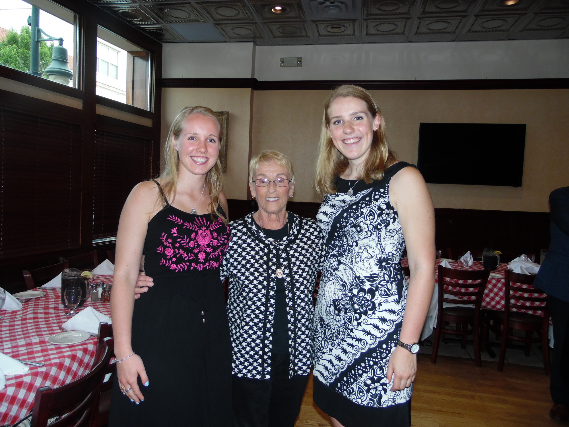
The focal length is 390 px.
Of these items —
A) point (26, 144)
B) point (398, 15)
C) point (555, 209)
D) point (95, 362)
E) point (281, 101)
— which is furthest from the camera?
point (281, 101)

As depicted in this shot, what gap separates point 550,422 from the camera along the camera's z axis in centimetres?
292

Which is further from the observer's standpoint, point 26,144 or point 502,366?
point 26,144

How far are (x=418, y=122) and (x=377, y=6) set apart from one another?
2.11m

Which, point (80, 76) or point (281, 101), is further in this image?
point (281, 101)

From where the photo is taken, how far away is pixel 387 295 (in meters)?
1.39

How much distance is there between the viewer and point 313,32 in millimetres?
6301

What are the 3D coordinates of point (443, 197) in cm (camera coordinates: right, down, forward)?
(276, -27, 667)

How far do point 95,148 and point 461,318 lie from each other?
5201 millimetres

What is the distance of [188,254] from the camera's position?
156 centimetres

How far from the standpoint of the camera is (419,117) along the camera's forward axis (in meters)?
6.64

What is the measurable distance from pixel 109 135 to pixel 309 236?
5.08 meters

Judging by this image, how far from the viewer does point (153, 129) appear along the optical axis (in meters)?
6.82

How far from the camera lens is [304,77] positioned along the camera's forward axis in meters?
6.95

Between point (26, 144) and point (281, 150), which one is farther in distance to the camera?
point (281, 150)

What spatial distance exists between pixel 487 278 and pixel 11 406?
12.6ft

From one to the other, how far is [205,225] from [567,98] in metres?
6.97

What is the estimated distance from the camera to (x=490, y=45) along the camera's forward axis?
639 centimetres

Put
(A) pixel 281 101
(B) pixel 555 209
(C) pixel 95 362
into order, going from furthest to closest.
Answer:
(A) pixel 281 101 → (B) pixel 555 209 → (C) pixel 95 362

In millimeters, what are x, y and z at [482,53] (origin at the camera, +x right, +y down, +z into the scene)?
(3302, -2662, 6422)

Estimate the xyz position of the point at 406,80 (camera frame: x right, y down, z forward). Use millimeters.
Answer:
(2084, -2254, 6559)

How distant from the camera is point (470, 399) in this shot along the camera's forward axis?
10.7 feet

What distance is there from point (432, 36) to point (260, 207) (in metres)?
5.89
